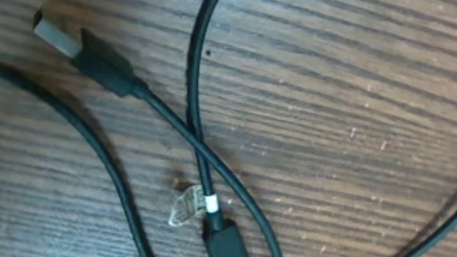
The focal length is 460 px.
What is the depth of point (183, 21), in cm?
13.7
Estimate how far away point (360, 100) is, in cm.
15.2
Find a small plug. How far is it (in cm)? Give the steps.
Pixel: (91, 54)
Opposite edges: (34, 18), (139, 87)
Apparent size = √((139 − 34)² + (87 − 18)²) = 126 px
Physical size ≈ 3.5 cm
Distance from the camera = focal length × physical size / apparent size = 460 × 3.5 / 126 = 12.8 cm
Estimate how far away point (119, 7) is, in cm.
13.3
